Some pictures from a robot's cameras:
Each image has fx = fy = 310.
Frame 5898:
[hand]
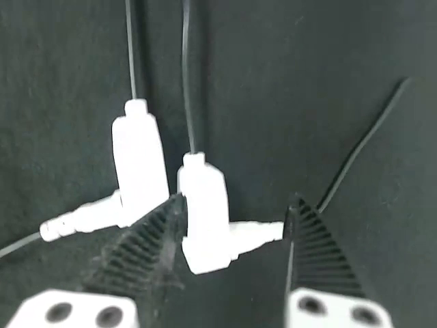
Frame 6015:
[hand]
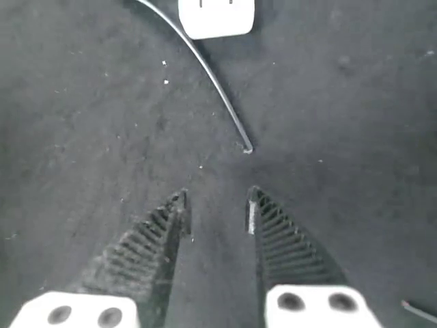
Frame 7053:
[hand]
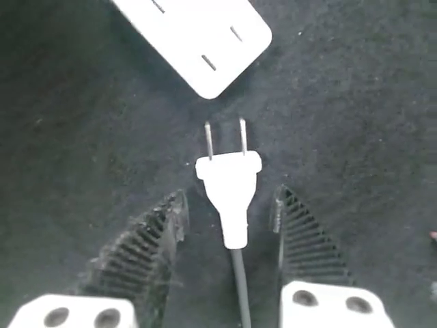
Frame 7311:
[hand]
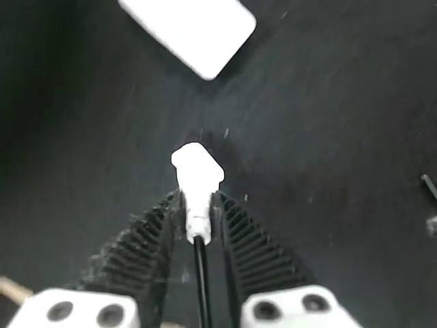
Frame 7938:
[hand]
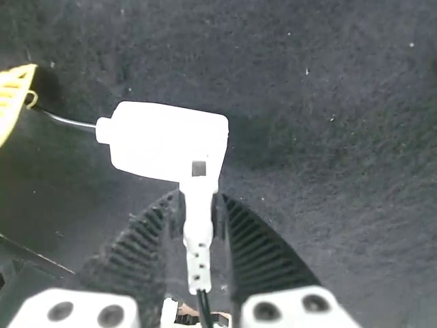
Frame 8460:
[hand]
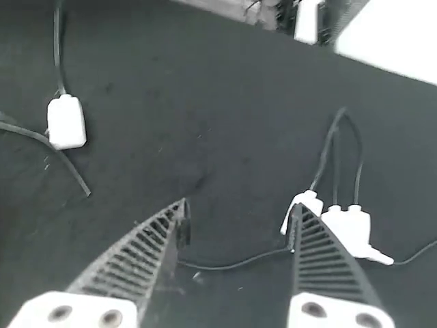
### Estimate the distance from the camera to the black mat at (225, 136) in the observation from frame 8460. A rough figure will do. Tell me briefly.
Estimated at 364 millimeters.

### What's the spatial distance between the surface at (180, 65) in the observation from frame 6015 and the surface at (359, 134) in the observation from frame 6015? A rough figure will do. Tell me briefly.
Roughly 92 millimeters.

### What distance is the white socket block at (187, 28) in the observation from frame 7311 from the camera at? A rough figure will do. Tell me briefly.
124 millimeters, roughly.

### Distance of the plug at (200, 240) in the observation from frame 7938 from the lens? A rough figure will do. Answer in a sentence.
The plug at (200, 240) in the observation from frame 7938 sits about 120 millimeters away.

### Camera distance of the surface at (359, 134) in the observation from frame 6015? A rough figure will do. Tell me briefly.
Estimated at 149 millimeters.

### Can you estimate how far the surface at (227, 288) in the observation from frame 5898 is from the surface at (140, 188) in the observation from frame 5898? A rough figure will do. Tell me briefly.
Estimated: 86 millimeters.

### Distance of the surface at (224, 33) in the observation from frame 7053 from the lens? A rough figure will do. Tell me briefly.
Maybe 99 millimeters.

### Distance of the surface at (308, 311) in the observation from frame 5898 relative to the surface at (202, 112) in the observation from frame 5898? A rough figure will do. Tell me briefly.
114 millimeters or so.

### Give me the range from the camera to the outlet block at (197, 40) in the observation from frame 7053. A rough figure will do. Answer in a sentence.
It's about 98 millimeters away.

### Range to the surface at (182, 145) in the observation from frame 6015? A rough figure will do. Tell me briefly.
Approximately 154 millimeters.

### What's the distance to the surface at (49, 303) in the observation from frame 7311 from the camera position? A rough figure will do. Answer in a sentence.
The camera is 73 millimeters from the surface at (49, 303) in the observation from frame 7311.

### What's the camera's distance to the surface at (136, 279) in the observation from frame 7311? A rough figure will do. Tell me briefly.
Depth: 84 millimeters.

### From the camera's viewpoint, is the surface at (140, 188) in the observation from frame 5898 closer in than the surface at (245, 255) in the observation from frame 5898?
Yes.

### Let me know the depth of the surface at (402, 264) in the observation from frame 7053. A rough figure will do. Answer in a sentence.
Its depth is about 150 millimeters.

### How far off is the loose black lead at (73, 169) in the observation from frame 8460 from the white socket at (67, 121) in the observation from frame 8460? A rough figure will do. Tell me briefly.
Straight line: 50 millimeters.

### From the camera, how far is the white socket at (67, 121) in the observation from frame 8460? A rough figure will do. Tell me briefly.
318 millimeters.

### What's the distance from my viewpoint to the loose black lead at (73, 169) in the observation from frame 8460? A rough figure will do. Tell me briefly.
Depth: 323 millimeters.

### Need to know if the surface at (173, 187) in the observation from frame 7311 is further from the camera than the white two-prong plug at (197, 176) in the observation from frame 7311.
Yes.

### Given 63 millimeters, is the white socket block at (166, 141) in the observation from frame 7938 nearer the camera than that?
No.

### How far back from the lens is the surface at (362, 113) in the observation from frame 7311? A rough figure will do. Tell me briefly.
Looks like 156 millimeters.

